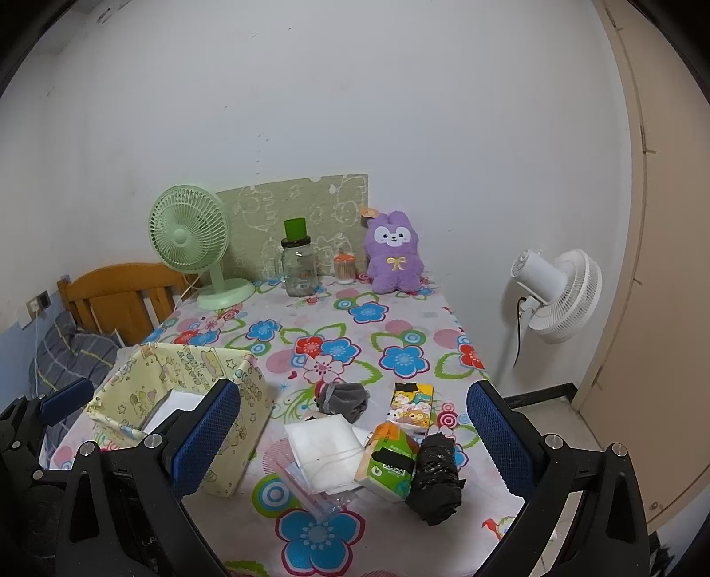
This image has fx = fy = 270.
If the white floor fan started tipping sideways toward the green tissue pack @ <391, 464>, which side of the white floor fan, right or left as the camera sees it, would need a brace? Answer: Left
Suppose a robot drags the white floor fan a little to the right. Relative to the image, is that away from the centre or toward the centre? Answer: Away from the centre
If the frame stays fixed, which way must the picture move to put the yellow fabric storage box @ <187, 377> in the centre, right or left? Answer: Right
